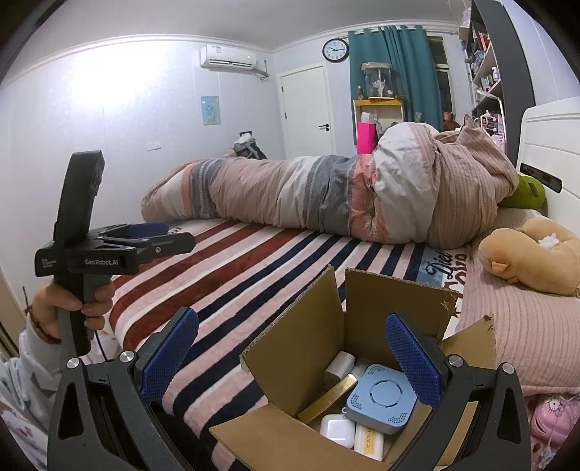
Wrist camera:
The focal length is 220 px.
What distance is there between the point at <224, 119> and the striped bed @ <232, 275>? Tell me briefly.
roughly 2781 mm
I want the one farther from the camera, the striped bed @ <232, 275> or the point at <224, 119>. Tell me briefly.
The point at <224, 119> is deeper.
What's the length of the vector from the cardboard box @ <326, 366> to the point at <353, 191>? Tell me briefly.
Around 497 mm, point to point.
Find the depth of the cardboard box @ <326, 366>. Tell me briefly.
The camera is 273 mm from the cardboard box @ <326, 366>.
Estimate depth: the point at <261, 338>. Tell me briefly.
The camera is 174 mm from the point at <261, 338>.
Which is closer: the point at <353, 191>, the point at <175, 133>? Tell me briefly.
The point at <353, 191> is closer.
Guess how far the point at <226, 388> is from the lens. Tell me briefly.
I'd estimate 282 mm.
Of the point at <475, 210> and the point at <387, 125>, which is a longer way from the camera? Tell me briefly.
the point at <387, 125>
